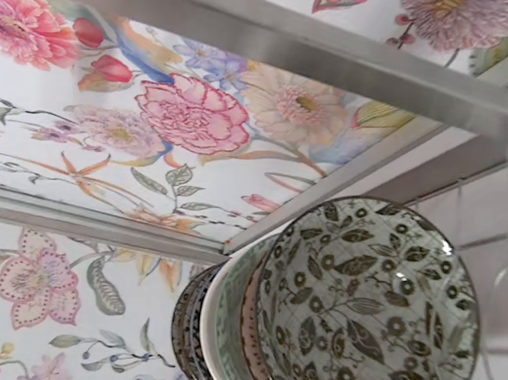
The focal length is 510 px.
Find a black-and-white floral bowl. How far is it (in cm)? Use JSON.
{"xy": [364, 321], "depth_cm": 30.1}
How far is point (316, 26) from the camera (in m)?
0.174
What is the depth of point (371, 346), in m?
0.296
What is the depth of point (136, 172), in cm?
73.6
